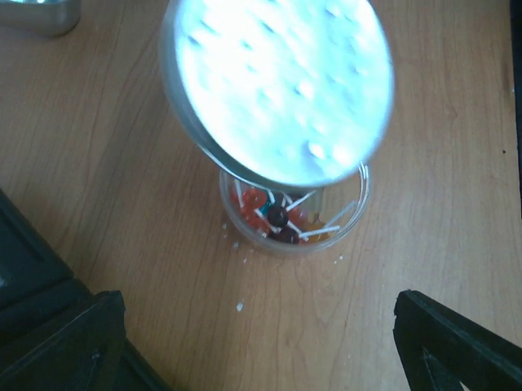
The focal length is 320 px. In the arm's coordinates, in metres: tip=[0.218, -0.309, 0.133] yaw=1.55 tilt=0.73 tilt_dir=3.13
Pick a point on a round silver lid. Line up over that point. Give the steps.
Round silver lid: pixel (285, 79)
Spot straight below the gripper: (262, 303)
Error right in the picture: about 0.009 m
Error up in the picture: about 0.073 m
Picture right, in the arm's axes = (cos(yaw), sin(yaw)) = (cos(1.55), sin(1.55)) = (0.021, 1.000)
Picture up, in the arm's axes = (-sin(yaw), cos(yaw)) = (-1.000, 0.021)
Move = error right * picture right + error up * picture up = 0.009 * (0.021, 1.000) + 0.073 * (-1.000, 0.021) = (-0.073, 0.011) m
Target = tip + move = (0.218, -0.309) + (-0.073, 0.011) = (0.145, -0.298) m
Distance to move = sqrt((-0.073)^2 + 0.011^2) = 0.074 m
Already lined up (within 0.02 m)? 0.074 >= 0.02, so no
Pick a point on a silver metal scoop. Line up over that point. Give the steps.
Silver metal scoop: pixel (51, 18)
Spot straight below the gripper: (262, 303)
Error right in the picture: about -0.172 m
Error up in the picture: about 0.222 m
Picture right, in the arm's axes = (cos(yaw), sin(yaw)) = (cos(1.55), sin(1.55)) = (0.021, 1.000)
Picture up, in the arm's axes = (-sin(yaw), cos(yaw)) = (-1.000, 0.021)
Move = error right * picture right + error up * picture up = -0.172 * (0.021, 1.000) + 0.222 * (-1.000, 0.021) = (-0.226, -0.167) m
Target = tip + move = (0.218, -0.309) + (-0.226, -0.167) = (-0.008, -0.476) m
Distance to move = sqrt((-0.226)^2 + (-0.167)^2) = 0.281 m
Already lined up (within 0.02 m)? 0.281 >= 0.02, so no
